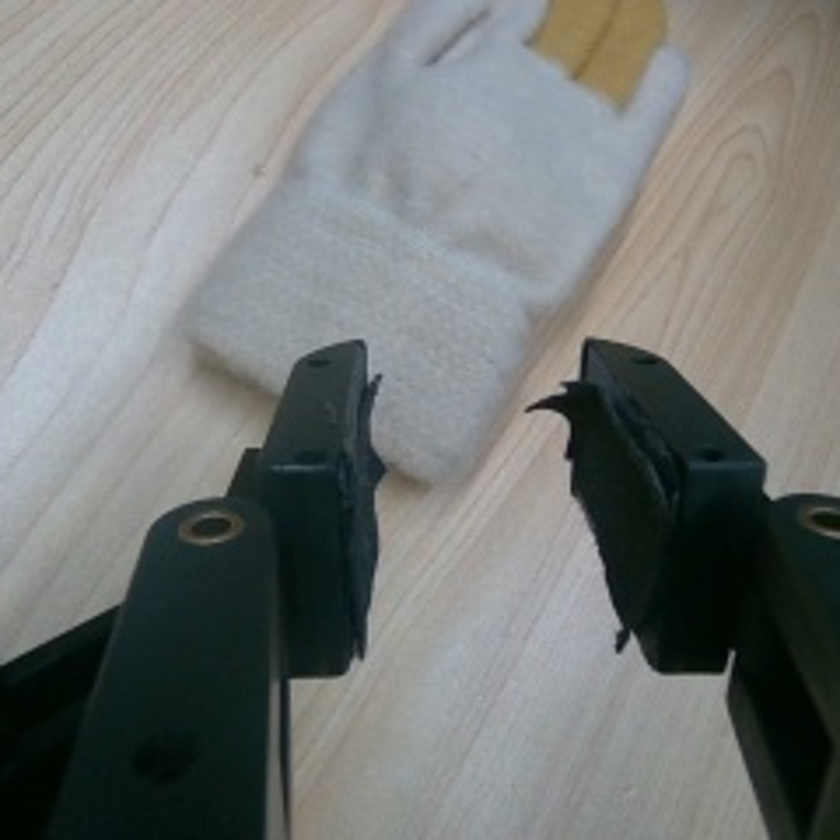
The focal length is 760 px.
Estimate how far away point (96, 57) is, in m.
0.210
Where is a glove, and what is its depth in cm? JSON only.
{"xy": [421, 239], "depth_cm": 18.5}
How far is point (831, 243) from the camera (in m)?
0.253
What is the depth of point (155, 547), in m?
0.072
